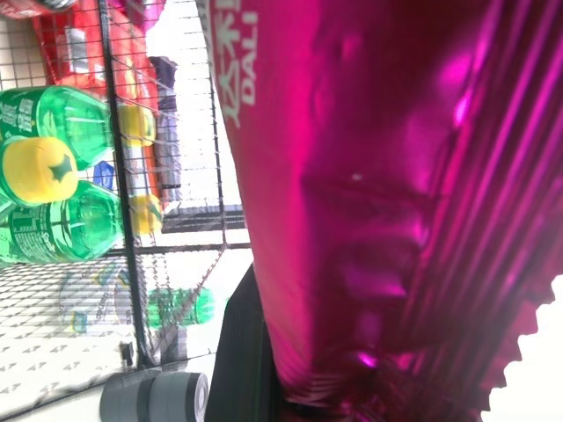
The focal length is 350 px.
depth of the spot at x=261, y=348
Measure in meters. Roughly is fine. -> About 0.06 m from the camera.
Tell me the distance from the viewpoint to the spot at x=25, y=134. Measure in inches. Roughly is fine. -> 8 in.
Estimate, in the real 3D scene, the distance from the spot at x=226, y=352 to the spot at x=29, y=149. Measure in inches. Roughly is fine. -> About 6 in apart.
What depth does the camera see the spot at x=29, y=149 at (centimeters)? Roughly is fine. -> Estimated at 16 cm.
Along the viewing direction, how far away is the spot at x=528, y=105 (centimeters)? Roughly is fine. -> 4 cm.
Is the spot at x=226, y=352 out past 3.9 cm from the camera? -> yes
